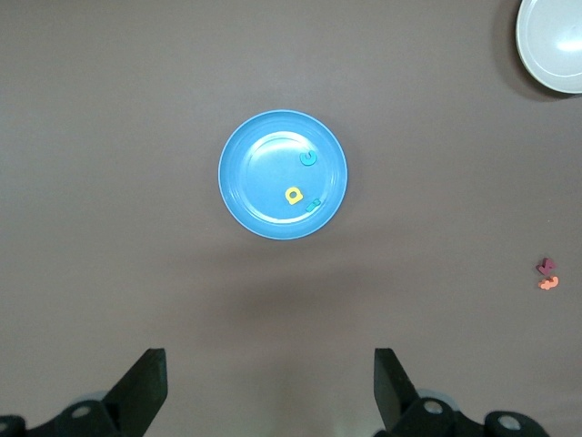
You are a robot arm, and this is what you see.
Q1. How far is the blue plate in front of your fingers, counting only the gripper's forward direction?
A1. Roughly 403mm.

